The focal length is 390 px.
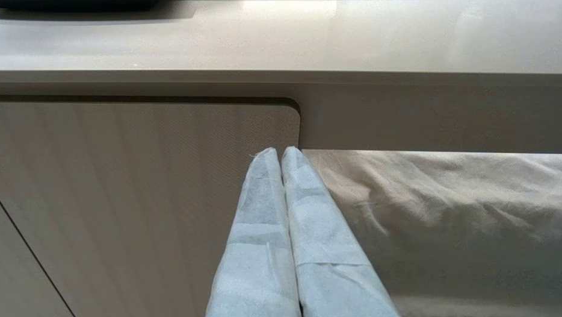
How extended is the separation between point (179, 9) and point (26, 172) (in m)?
0.292

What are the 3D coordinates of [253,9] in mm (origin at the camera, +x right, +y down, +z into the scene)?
(-38, -198, 532)

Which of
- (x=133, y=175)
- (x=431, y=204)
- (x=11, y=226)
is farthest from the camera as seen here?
(x=431, y=204)

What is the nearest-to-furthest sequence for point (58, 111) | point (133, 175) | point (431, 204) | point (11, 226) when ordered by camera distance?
point (58, 111), point (133, 175), point (11, 226), point (431, 204)

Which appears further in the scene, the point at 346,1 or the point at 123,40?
the point at 346,1

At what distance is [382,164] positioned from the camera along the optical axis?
745 millimetres

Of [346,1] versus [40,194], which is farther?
[346,1]

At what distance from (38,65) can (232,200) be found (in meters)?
0.268

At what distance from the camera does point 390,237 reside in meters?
0.732

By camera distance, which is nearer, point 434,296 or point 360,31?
point 360,31

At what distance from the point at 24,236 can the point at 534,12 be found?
777 mm

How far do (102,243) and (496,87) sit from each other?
54.8cm

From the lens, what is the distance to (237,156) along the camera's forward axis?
1.503ft

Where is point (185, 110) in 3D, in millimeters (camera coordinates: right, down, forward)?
(-103, -51, 416)

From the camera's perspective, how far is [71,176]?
0.477m

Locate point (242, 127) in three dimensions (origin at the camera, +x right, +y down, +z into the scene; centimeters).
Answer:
(-4.3, -3.4, 43.2)

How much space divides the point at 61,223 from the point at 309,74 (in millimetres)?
412

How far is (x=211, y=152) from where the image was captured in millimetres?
454

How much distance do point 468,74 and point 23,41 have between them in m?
0.493

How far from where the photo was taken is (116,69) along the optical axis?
1.289ft

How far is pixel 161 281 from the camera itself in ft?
2.077

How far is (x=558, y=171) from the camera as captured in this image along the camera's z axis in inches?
30.06

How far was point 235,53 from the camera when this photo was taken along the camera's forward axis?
1.396 ft
